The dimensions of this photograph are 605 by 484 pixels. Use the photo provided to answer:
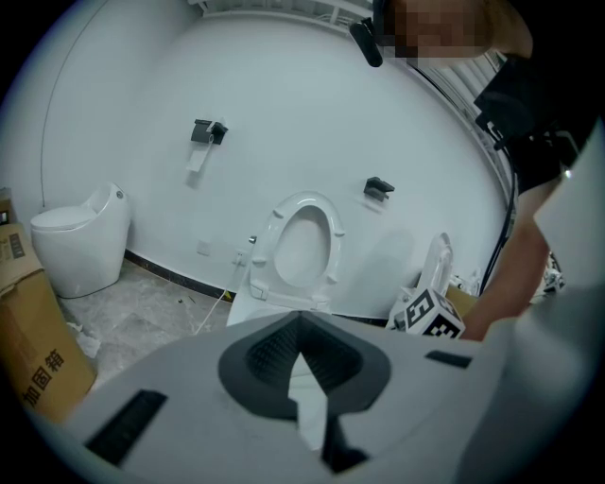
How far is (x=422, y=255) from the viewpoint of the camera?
108.1 cm

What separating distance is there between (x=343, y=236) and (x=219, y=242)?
740mm

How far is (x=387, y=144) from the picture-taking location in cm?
84.2

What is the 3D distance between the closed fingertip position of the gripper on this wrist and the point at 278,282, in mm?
423

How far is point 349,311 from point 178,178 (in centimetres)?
159.3

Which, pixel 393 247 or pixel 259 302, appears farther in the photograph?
pixel 393 247

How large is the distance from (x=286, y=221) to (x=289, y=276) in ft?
0.727

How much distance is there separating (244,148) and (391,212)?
109.9cm

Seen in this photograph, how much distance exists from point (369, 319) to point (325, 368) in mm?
1358

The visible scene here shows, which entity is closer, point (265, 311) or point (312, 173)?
point (265, 311)

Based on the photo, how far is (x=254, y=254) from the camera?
49.6cm

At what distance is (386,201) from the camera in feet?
3.060

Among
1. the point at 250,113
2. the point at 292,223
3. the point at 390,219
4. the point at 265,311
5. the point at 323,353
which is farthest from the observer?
the point at 390,219

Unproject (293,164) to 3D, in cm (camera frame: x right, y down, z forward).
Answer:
(-4.8, -47.2, 80.1)

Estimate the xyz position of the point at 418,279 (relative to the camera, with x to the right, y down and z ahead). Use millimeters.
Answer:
(1129, 363, 1131)

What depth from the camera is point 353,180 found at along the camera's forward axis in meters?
0.870

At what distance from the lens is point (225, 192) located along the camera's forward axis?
0.781m

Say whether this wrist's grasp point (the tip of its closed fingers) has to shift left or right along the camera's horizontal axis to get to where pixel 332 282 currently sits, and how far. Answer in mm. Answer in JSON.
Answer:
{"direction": "right", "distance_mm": 116}

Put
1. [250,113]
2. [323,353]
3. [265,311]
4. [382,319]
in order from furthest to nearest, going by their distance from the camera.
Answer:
[382,319]
[250,113]
[265,311]
[323,353]

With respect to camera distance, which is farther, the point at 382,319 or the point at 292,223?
the point at 382,319

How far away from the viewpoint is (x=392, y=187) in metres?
0.819

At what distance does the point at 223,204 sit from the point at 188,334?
0.762 metres

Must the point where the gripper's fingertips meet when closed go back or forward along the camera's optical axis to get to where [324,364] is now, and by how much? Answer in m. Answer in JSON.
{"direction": "back", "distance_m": 0.035}

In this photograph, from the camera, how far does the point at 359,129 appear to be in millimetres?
798

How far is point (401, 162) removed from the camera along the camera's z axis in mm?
884

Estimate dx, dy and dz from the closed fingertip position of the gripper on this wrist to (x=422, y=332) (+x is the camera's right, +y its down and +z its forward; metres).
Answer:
(0.141, 0.059, 0.017)

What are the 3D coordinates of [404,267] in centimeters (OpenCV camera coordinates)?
(88.8, 21.9, 107.1)
